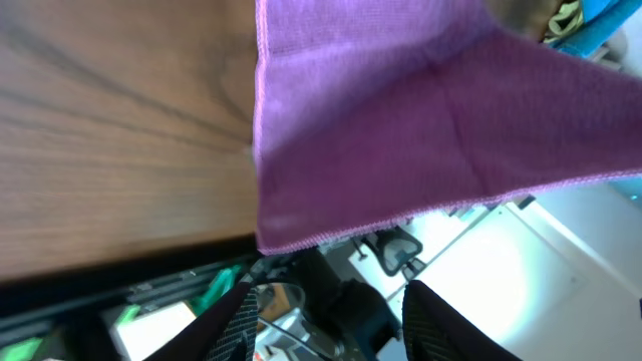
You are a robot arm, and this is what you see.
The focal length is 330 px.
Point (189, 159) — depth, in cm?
19.8 centimetres from the camera.
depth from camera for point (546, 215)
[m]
Looks like 2.908 metres.
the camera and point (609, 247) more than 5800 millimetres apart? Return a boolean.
false
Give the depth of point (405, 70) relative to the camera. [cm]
23.7 centimetres from the camera.
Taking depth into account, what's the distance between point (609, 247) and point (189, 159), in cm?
They're about 353.7 centimetres apart.
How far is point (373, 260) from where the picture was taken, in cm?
It's 357.7 centimetres away.
